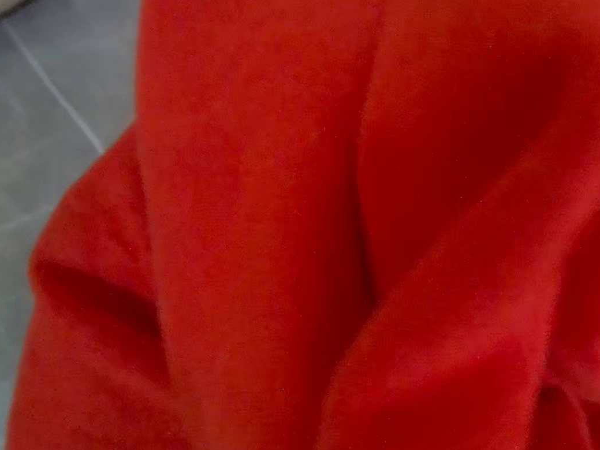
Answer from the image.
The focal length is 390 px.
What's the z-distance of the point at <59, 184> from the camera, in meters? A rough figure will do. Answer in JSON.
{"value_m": 0.11}
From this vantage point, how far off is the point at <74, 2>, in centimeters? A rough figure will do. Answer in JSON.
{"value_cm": 11}
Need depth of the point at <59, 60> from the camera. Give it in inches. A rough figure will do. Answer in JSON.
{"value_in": 4}
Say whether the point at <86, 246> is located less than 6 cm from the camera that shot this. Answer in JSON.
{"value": false}
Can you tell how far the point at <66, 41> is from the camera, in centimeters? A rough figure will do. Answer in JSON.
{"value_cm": 11}
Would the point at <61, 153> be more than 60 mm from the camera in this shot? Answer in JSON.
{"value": true}
